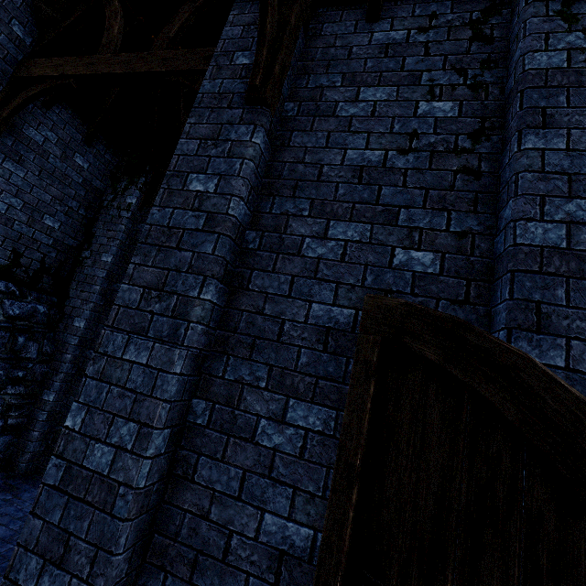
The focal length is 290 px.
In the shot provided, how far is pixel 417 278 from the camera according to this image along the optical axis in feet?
7.36

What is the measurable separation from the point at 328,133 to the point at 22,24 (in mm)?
6213

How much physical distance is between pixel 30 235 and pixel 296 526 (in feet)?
23.4

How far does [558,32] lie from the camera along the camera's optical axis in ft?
7.50

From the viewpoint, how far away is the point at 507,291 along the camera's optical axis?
1852 mm

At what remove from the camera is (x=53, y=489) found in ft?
6.70

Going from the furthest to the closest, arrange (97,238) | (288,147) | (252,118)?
1. (97,238)
2. (288,147)
3. (252,118)

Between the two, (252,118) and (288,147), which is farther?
(288,147)

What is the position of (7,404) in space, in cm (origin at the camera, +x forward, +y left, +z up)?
(544, 530, -207)

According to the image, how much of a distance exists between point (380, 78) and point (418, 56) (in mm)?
423

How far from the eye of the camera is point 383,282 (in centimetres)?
229

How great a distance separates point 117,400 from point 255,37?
12.0 feet

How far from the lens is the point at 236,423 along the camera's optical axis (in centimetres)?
221

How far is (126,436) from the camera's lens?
6.71 feet

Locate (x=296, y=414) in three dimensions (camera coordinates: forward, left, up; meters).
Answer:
(2.14, -0.02, -0.89)

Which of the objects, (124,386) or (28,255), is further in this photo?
(28,255)

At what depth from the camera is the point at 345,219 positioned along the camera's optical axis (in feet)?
8.27

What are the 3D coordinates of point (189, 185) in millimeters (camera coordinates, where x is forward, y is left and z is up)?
(2623, 930, 963)

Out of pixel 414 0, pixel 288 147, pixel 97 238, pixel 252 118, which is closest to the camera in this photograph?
pixel 252 118

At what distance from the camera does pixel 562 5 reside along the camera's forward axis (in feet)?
7.72

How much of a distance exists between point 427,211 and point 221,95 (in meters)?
2.26

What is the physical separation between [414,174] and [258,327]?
1.85 metres

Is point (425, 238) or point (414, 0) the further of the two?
point (414, 0)
